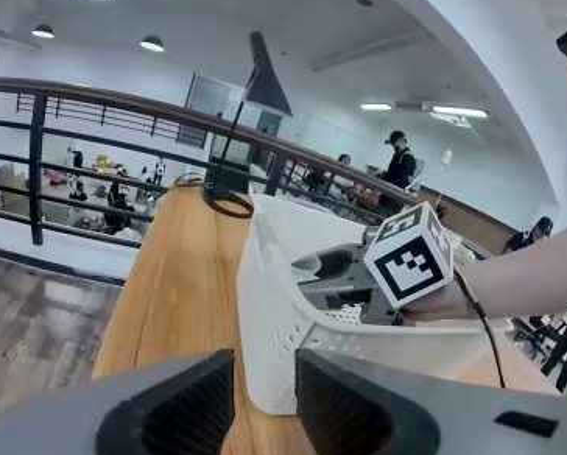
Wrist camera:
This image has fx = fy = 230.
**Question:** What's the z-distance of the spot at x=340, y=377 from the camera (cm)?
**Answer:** 7.9 cm

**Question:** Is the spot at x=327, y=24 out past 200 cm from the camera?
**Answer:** Yes

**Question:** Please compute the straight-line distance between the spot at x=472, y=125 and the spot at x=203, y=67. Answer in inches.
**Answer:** 233.4 in

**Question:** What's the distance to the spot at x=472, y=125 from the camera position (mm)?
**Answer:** 3770 mm

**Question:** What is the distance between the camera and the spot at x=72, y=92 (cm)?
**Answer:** 73.6 cm

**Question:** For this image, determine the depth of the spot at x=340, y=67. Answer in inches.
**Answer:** 194.9 in

